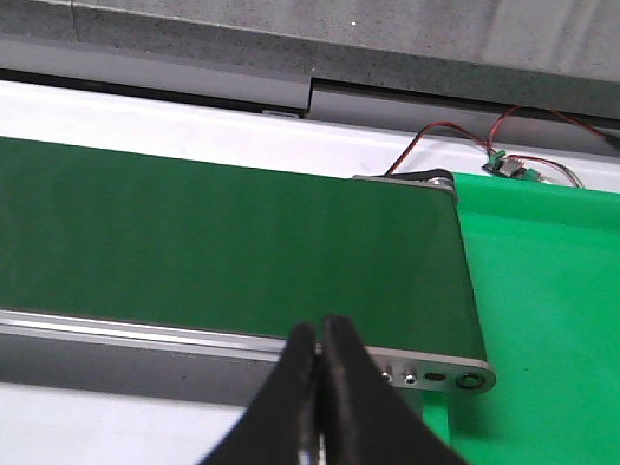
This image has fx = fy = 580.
Operator: Give the depth of the small board near (497, 162) relative to the camera. Answer in a sentence.
Robot: That's 53.8 centimetres.
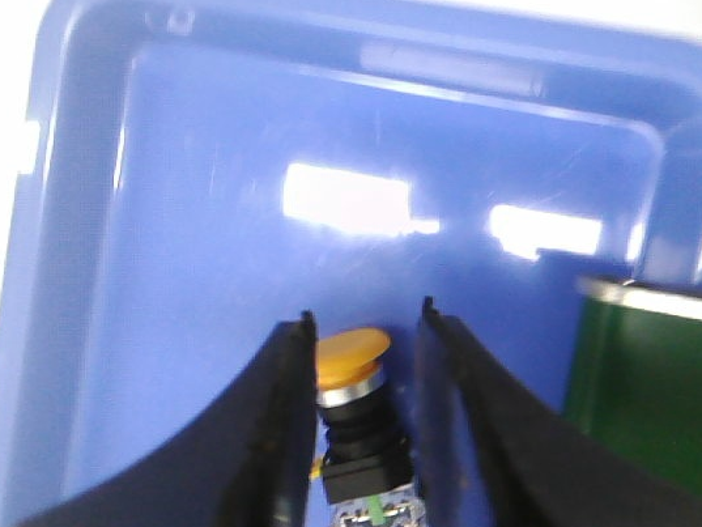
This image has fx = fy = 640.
Operator: Give the depth of the spot at (183, 215) relative to the camera. Answer in a sentence.
Robot: That's 24.6 centimetres.
